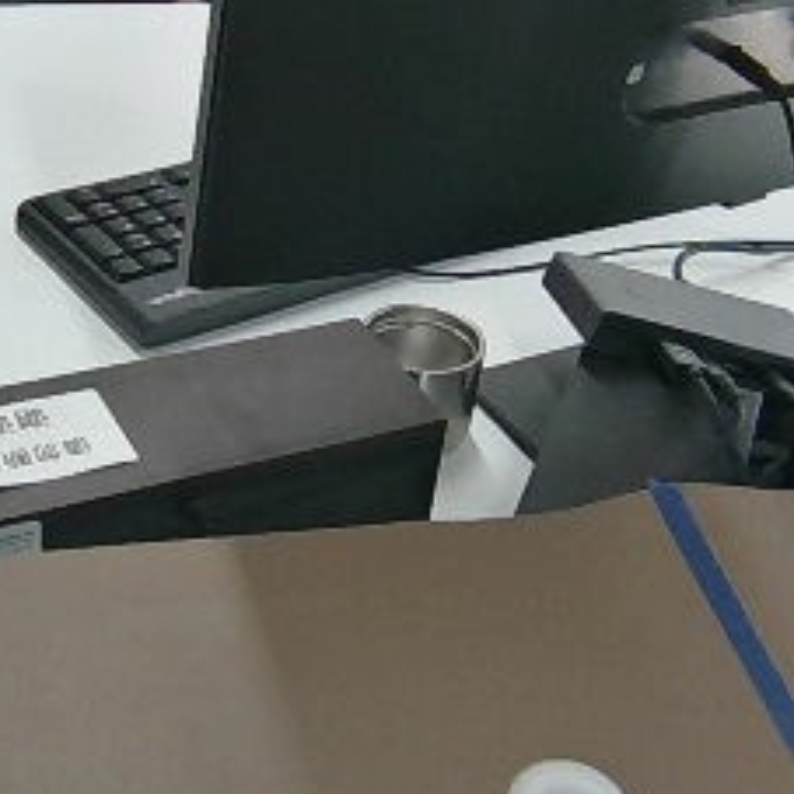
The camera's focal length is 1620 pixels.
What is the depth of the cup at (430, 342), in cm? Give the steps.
Actual span ≈ 5.8 cm
Endpoints: (405, 304), (473, 406)
Span in the image = √((473 - 405)² + (406 - 304)²) = 123 px
Distance from the camera = focal length · actual span / span in the image = 1620 · 5.8 / 123 = 76.4 cm
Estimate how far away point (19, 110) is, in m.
0.998
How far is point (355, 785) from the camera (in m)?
0.449
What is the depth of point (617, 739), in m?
0.470
